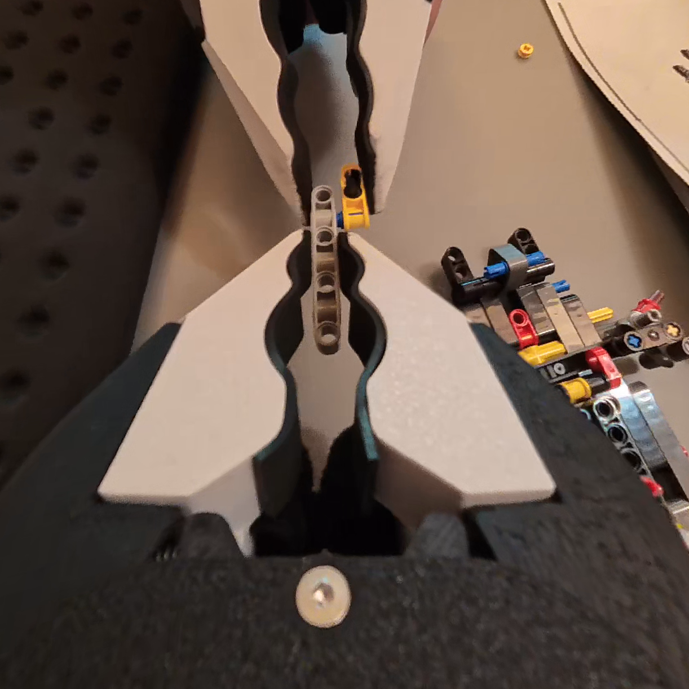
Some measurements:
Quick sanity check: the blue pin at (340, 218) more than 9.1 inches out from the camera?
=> No.
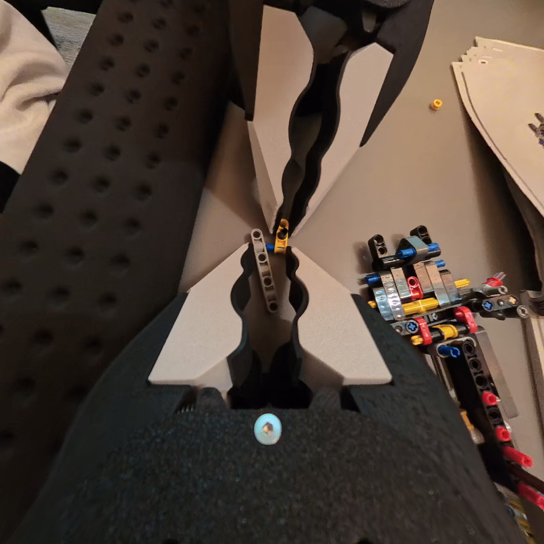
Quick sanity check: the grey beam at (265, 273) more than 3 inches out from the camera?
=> Yes.
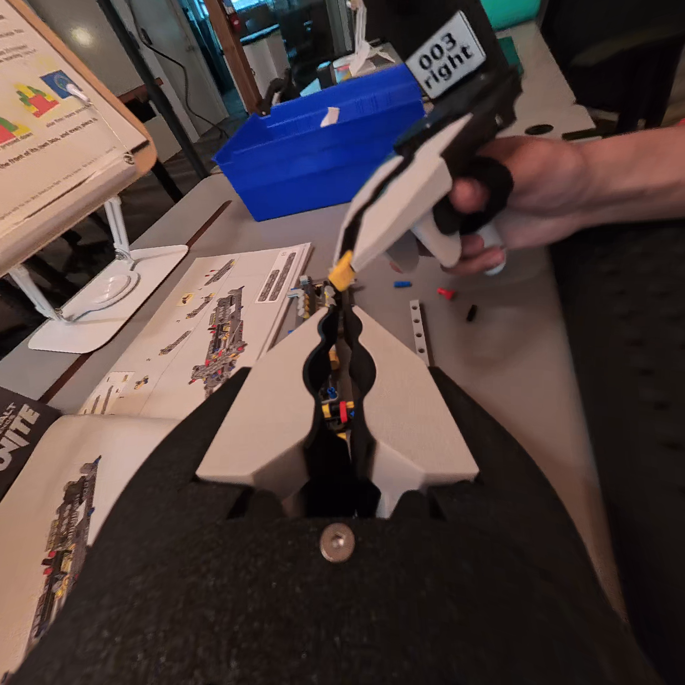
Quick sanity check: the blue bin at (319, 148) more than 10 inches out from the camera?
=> Yes.
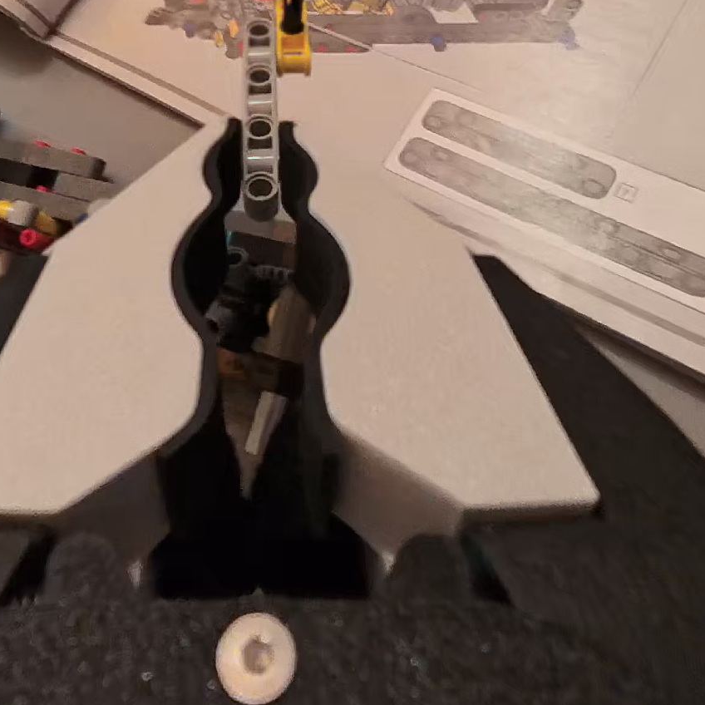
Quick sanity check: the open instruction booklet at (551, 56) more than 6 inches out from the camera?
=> Yes.
